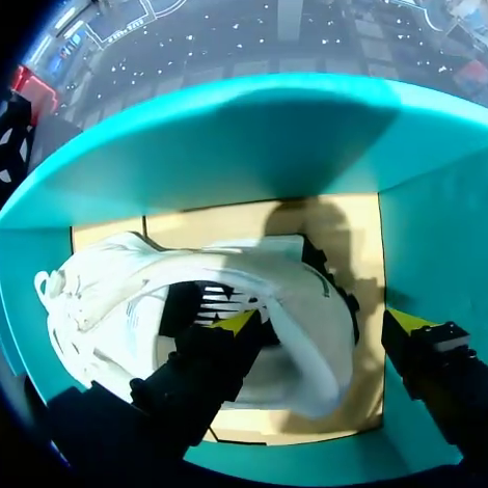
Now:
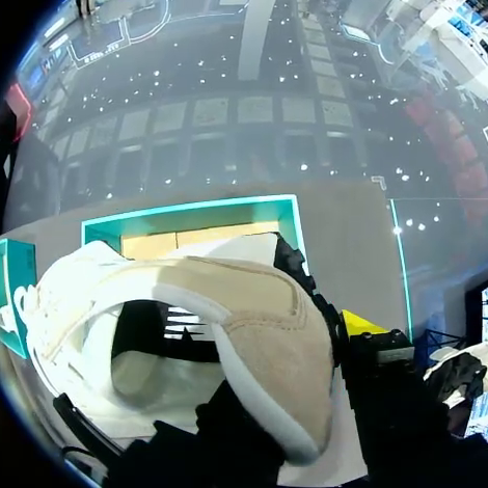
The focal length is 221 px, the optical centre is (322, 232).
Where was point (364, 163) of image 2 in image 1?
hidden
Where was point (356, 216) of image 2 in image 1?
hidden
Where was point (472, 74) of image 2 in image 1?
out of view
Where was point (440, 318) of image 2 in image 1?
out of view
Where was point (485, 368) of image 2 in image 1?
out of view
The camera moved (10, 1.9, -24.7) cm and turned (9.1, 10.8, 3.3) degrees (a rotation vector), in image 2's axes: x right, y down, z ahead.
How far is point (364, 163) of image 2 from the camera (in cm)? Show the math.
Same point in image 1: hidden, so can't triangulate
Estimated depth ~ 59.4 cm
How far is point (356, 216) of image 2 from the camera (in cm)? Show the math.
Same point in image 1: hidden, so can't triangulate
Estimated depth ~ 51.3 cm
